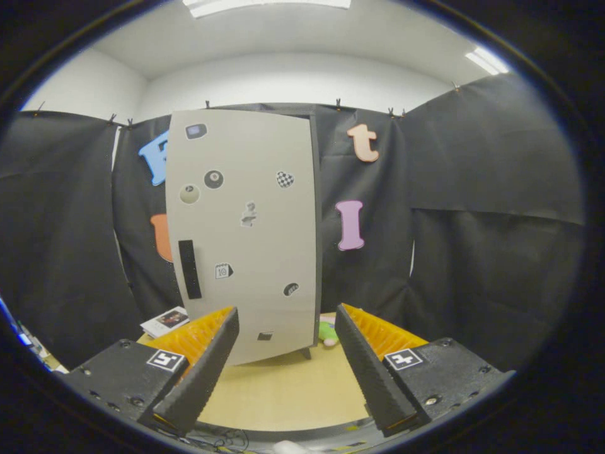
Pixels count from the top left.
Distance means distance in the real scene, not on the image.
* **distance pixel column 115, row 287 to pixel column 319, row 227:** 119.3cm
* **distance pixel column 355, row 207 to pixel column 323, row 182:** 22.9cm
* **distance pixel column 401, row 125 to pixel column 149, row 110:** 170.2cm
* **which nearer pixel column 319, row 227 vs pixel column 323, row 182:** pixel column 319, row 227
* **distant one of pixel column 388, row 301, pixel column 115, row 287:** pixel column 388, row 301
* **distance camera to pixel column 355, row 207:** 108.2cm
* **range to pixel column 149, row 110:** 89.7cm
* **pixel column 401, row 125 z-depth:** 107.7cm
